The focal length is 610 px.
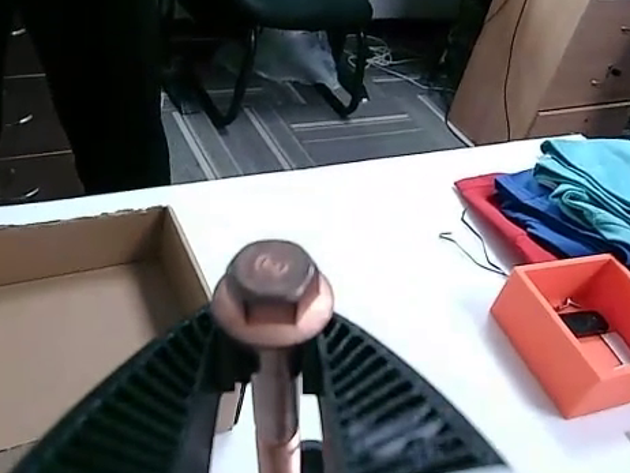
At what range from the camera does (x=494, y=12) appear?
1815mm

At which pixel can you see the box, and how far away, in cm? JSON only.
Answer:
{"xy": [56, 318], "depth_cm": 40.1}

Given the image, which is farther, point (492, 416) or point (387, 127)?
point (387, 127)

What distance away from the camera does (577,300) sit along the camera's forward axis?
1.685 feet

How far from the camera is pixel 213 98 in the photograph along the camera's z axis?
5.825ft

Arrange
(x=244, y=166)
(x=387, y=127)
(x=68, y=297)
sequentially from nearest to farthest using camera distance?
1. (x=68, y=297)
2. (x=244, y=166)
3. (x=387, y=127)

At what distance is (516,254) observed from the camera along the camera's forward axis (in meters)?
0.549

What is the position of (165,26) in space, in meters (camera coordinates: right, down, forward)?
(-0.445, -0.626, 1.802)

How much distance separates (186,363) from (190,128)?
1.615 meters

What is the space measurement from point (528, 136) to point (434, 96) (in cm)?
40.2

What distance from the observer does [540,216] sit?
54.9cm

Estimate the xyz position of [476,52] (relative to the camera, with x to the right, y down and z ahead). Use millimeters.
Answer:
(500, -570, 1898)

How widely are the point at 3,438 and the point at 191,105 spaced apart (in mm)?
1485

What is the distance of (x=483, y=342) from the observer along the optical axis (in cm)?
46.7

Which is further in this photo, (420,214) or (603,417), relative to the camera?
(420,214)

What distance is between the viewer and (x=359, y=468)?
0.085m

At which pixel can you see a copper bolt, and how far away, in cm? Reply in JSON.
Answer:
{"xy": [270, 292], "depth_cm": 10.4}

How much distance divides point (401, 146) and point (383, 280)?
1.374 meters

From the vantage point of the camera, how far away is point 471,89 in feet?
6.377
